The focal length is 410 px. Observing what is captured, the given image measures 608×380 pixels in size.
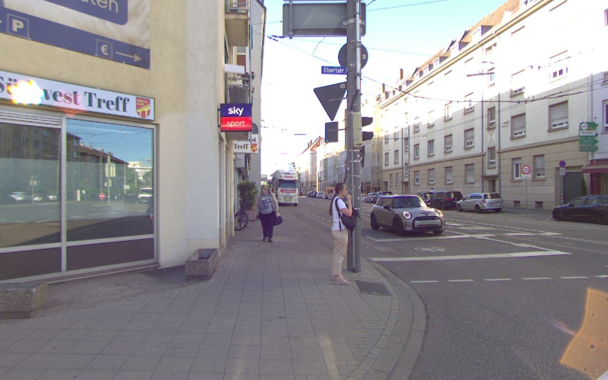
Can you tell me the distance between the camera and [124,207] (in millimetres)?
7005

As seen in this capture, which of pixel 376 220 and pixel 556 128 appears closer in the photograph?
pixel 376 220

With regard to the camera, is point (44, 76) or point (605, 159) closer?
point (44, 76)

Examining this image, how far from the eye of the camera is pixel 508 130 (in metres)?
34.6

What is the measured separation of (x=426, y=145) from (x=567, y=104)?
69.9ft

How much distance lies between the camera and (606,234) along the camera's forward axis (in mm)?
13769

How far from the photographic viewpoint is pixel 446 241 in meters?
12.9

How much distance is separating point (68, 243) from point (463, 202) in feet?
105

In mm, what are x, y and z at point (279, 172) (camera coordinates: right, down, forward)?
(-2724, -1842, 45354)

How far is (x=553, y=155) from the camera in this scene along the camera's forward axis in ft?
97.3

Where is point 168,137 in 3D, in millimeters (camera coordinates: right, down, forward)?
(-2597, -961, 7608)

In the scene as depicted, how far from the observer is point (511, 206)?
34.2 m

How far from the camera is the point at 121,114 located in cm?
676

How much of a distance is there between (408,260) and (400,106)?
45593 millimetres

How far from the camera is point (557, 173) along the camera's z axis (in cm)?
2933

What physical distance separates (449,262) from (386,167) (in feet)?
183

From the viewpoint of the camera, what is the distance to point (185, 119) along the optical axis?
7908 millimetres

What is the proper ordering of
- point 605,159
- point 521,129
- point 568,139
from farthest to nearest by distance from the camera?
1. point 521,129
2. point 568,139
3. point 605,159

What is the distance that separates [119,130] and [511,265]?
8075 mm

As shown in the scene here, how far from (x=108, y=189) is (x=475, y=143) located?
1491 inches

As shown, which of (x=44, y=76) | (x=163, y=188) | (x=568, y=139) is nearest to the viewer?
(x=44, y=76)

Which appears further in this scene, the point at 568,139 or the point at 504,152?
the point at 504,152

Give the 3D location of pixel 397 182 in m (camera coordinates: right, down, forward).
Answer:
(13.23, -1.06, 59.89)
